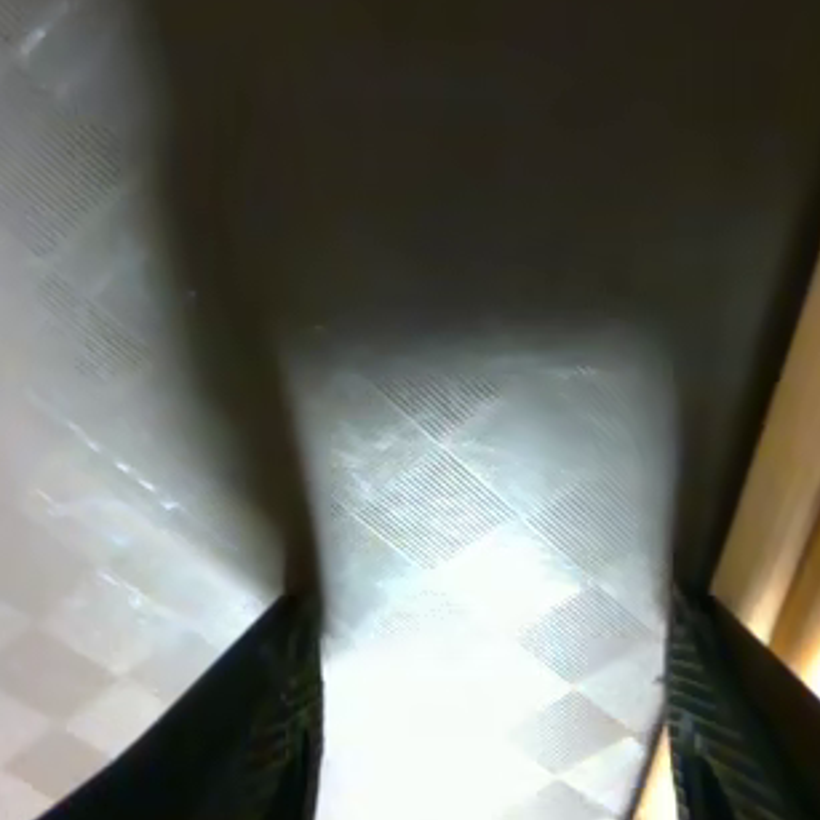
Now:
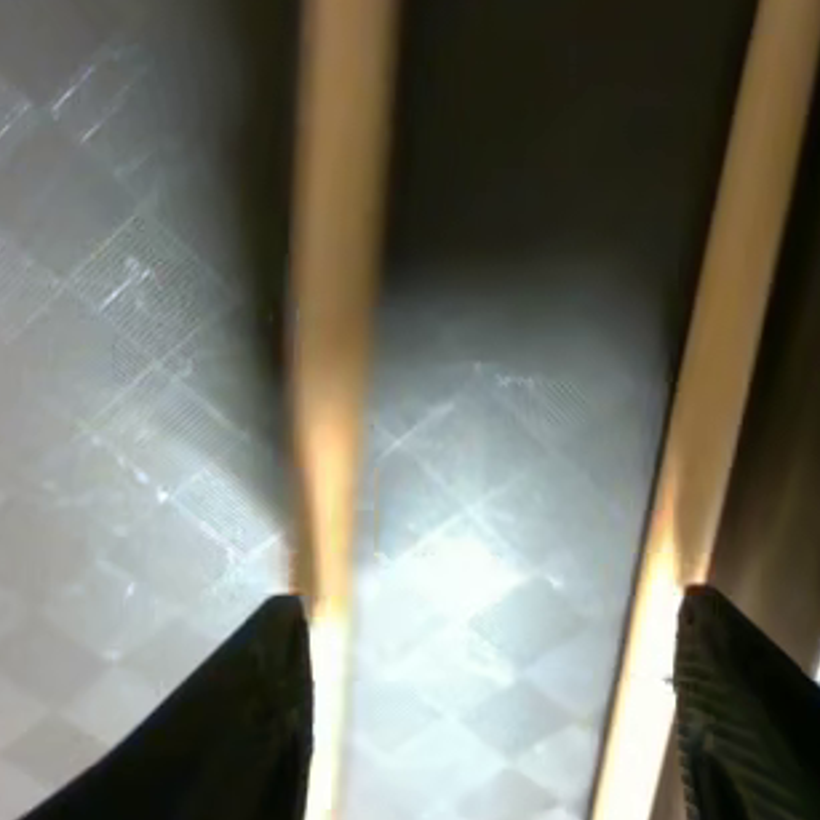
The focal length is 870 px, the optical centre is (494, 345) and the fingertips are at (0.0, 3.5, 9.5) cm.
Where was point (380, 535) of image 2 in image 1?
[414, 541]
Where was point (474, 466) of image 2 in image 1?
[529, 470]
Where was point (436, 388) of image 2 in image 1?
[482, 384]
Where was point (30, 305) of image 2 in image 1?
[6, 290]
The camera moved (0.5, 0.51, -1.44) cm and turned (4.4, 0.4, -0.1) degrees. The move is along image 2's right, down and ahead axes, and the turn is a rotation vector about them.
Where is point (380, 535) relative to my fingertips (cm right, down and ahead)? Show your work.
In image 1: (414, 541)
Lens distortion: small
Without the rotation = (414, 541) rotated by (-4.4, -0.4, 0.1) degrees = (406, 613)
Parallax in y = 613 - 535 = 78 px
Pixels from centre = 613 - 345 = 268 px
Depth = (focal length * move down - pixels from centre * move ahead) / parallax = (870 * 0.51 - 268 * (-1.44)) / 78 = (443.7 - (-385.92)) / 78 = 829.62 / 78 = 10.6 cm
Right of the camera = (x - centre x) * depth / focal length = (380 - 494) * 10.6 / 870 = -1.4 cm
Down from the camera = (y - centre y) * depth / focal length = (535 - 345) * 10.6 / 870 = 2.3 cm
Offset = (right, down, depth) - fingertips = (-1.4, 2.3, 10.6) - (0.0, 3.5, 9.5) = (-1.4, -1.2, 1.1) cm
Between the fingers? maybe
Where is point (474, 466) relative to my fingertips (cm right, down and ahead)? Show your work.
In image 1: (529, 470)
Lens distortion: small
Without the rotation = (529, 470) rotated by (-4.4, -0.4, 0.1) degrees = (523, 539)
Parallax in y = 539 - 466 = 73 px
Pixels from centre = 539 - 345 = 194 px
Depth = (focal length * move down - pixels from centre * move ahead) / parallax = (870 * 0.51 - 194 * (-1.44)) / 73 = (443.7 - (-279.36)) / 73 = 723.06 / 73 = 9.9 cm
Right of the camera = (x - centre x) * depth / focal length = (474 - 494) * 9.9 / 870 = -0.2 cm
Down from the camera = (y - centre y) * depth / focal length = (466 - 345) * 9.9 / 870 = 1.4 cm
Offset = (right, down, depth) - fingertips = (-0.2, 1.4, 9.9) - (0.0, 3.5, 9.5) = (-0.2, -2.1, 0.4) cm
Between the fingers? maybe
